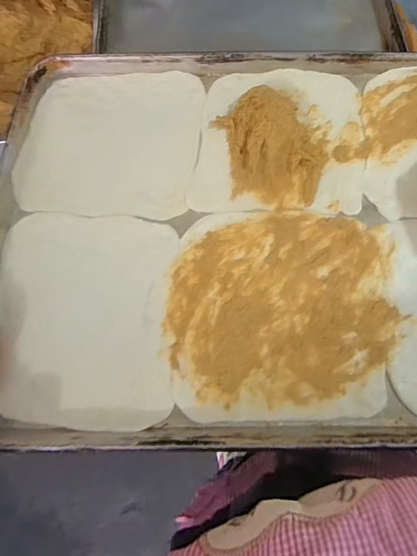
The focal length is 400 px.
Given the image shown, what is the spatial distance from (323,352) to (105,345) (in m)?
0.206

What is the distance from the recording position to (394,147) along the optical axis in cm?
40.4

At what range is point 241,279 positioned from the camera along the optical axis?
1.361 ft

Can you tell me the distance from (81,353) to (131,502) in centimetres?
108.2

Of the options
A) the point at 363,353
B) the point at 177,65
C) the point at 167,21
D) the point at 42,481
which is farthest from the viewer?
the point at 42,481

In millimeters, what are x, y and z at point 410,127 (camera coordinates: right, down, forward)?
(235, -171, 404)

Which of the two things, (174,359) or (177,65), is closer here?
(174,359)

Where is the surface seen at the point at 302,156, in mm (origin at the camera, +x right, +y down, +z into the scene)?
(104, -133, 406)

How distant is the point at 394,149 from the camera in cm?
40.4

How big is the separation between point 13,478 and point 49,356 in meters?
1.092

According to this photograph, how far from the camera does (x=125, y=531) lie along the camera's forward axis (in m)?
1.367

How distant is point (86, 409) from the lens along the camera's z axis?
1.384ft

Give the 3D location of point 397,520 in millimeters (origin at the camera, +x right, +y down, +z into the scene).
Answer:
(116, 137, 265)

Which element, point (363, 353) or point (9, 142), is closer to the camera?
point (363, 353)

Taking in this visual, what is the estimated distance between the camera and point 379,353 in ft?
1.257

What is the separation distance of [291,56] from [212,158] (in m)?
0.158

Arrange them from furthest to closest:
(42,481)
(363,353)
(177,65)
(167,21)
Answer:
(42,481) > (167,21) > (177,65) > (363,353)

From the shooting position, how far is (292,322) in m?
0.402

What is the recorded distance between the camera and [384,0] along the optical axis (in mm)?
451

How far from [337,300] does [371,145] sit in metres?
0.177

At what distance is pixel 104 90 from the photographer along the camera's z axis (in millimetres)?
483

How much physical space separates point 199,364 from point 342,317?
14.1 cm
